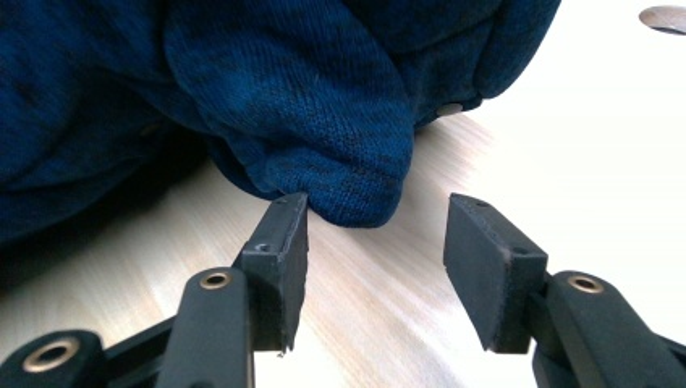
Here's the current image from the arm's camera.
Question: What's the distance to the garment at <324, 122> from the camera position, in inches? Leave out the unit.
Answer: 4.2

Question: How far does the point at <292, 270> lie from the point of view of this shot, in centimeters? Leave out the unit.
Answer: 7.8

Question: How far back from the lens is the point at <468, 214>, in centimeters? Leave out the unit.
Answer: 8.8

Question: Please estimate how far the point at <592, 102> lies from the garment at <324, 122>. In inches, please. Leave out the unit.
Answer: 8.3

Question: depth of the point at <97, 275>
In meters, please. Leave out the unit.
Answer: 0.186

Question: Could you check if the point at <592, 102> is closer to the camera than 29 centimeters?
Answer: Yes.

